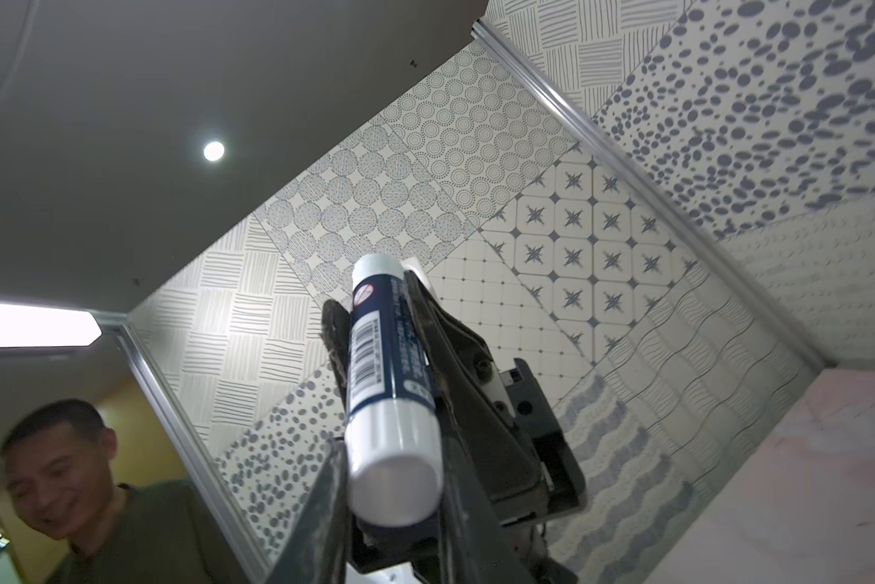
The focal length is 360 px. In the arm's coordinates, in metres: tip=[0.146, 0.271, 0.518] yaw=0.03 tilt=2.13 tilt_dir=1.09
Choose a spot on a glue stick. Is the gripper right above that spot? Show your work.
Glue stick: at (391, 385)
Where the gripper would land: (390, 460)
Gap right in the image ~ 0.011 m
Gap up in the image ~ -0.010 m (as if seen from straight overhead; perspective puts the point's pixel above the landing spot)
Image right, in the arm's axes = (cos(yaw), sin(yaw)) = (cos(0.03), sin(0.03)) = (1.000, 0.030)
Image up, in the arm's axes = (-sin(yaw), cos(yaw)) = (-0.030, 1.000)
Move = gap right * image right + gap up * image up = 0.011 * (1.000, 0.030) + (-0.010) * (-0.030, 1.000) = (0.011, -0.010) m
Goal = tip + move = (0.146, 0.271) + (0.011, -0.010) = (0.157, 0.261) m
Length of the move = sqrt(0.011**2 + (-0.010)**2) = 0.015 m
Lined up (within 0.02 m)? 0.015 < 0.02, so yes
